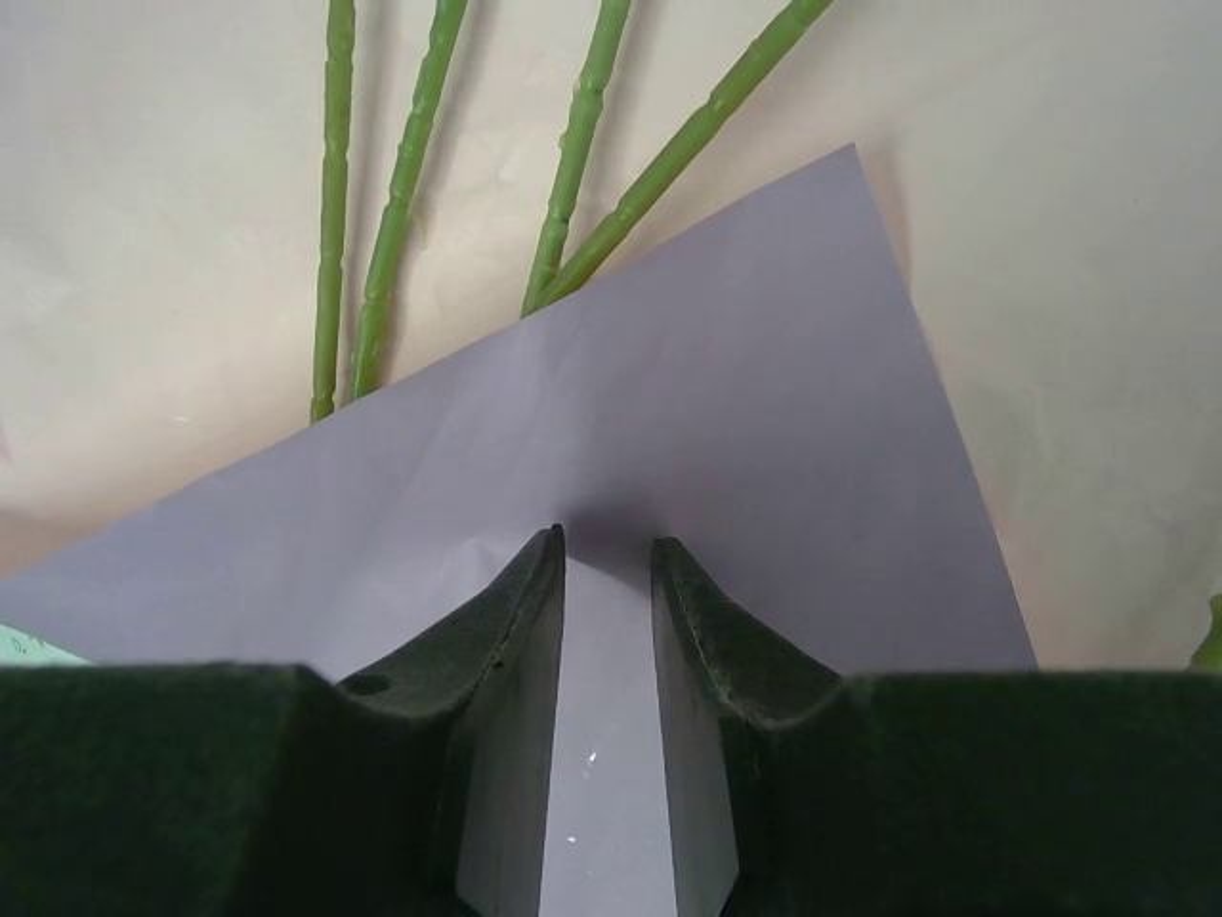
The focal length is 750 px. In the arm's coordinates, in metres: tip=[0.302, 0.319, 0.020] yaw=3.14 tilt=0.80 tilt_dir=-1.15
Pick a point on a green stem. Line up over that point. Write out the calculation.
Green stem: at (388, 256)
Where the gripper would land: (615, 545)
Gap right in the image ≈ -0.050 m
Gap up in the image ≈ 0.060 m
Image right, in the arm's axes = (cos(yaw), sin(yaw)) = (cos(3.14), sin(3.14)) = (-1.000, 0.002)
Image up, in the arm's axes = (-sin(yaw), cos(yaw)) = (-0.002, -1.000)
Move = gap right × image right + gap up × image up = -0.050 × (-1.000, 0.002) + 0.060 × (-0.002, -1.000) = (0.050, -0.060) m
Goal = tip + move = (0.302, 0.319) + (0.050, -0.060) = (0.352, 0.259) m
Distance to move = √(0.050² + (-0.060)²) = 0.078 m
Already lined up (within 0.02 m)? 0.078 ≥ 0.02, so no
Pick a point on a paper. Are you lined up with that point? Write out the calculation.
Paper: at (732, 396)
Where the gripper would land: (615, 545)
Gap right in the image ≈ 0.024 m
Gap up in the image ≈ 0.032 m
Image right, in the arm's axes = (cos(yaw), sin(yaw)) = (cos(3.14), sin(3.14)) = (-1.000, 0.002)
Image up, in the arm's axes = (-sin(yaw), cos(yaw)) = (-0.002, -1.000)
Move = gap right × image right + gap up × image up = 0.024 × (-1.000, 0.002) + 0.032 × (-0.002, -1.000) = (-0.024, -0.032) m
Goal = tip + move = (0.302, 0.319) + (-0.024, -0.032) = (0.278, 0.287) m
Distance to move = √((-0.024)² + (-0.032)²) = 0.040 m
Lined up (within 0.02 m)? 0.040 ≥ 0.02, so no
